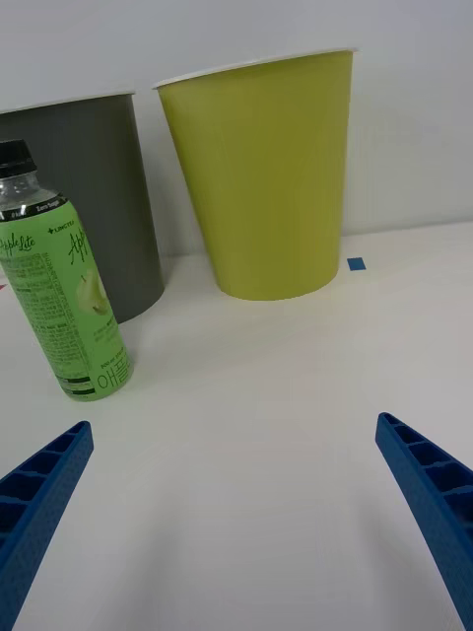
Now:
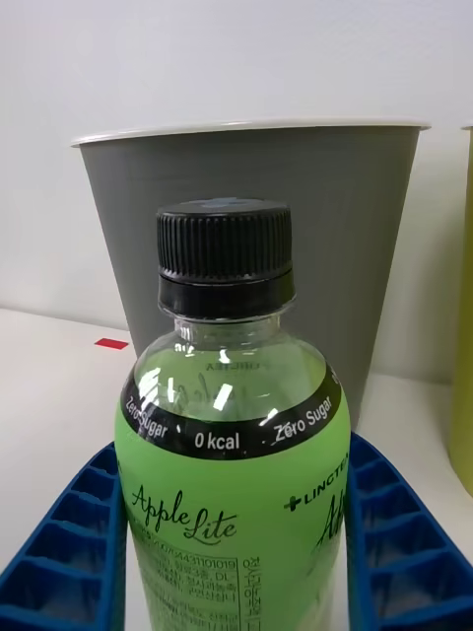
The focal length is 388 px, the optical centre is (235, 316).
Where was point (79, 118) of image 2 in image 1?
out of view
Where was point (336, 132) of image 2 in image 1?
[65, 105]
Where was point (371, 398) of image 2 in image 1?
[177, 268]
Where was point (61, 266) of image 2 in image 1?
out of view
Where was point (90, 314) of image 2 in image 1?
out of view
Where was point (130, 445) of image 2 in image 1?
out of view
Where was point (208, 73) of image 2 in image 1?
out of view
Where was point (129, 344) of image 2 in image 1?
[4, 285]
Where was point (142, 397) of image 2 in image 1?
out of view
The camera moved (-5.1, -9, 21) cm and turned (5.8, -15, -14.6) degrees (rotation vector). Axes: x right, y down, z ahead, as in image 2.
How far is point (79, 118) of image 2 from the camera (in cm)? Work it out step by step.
Same point in image 1: out of view, so can't triangulate
Depth ~ 40.9 cm
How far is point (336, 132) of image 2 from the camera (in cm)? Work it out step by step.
Same point in image 1: (65, 105)
Lens distortion: small
Without the rotation = (65, 105) rotated by (-5.8, 15, 14.6) degrees = (227, 144)
Shift in x = 227 - 336 = -109 px
Pixels from centre = 227 - 235 = -8 px
Depth = (focal length * move right - pixels from centre * move ahead) / shift = (388 * (-5.1) - (-8) * 21) / (-109) = (-1978.8 - (-168)) / (-109) = -1810.8 / (-109) = 16.6 cm
